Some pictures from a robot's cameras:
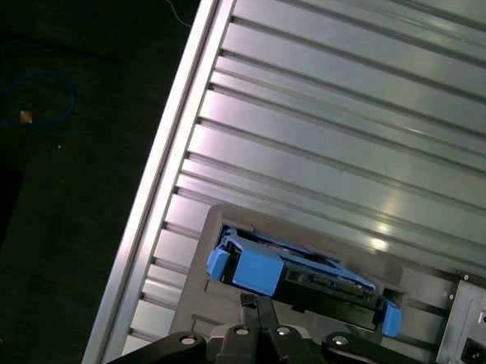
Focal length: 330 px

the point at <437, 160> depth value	362 millimeters
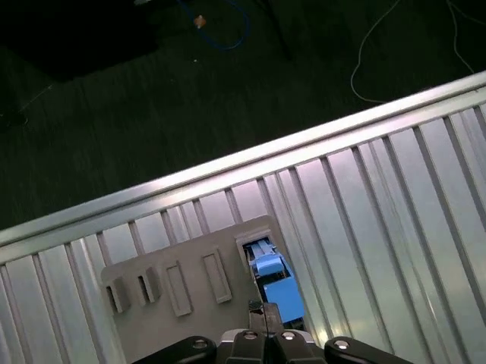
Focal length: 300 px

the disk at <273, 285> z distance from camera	193 millimeters
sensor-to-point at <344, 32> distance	1235 millimeters
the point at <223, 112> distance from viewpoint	1199 millimeters
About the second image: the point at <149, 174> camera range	1173 millimeters
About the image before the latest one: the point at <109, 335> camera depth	350 millimeters
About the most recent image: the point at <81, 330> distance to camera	341 millimeters
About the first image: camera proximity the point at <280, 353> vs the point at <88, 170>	the point at <280, 353>
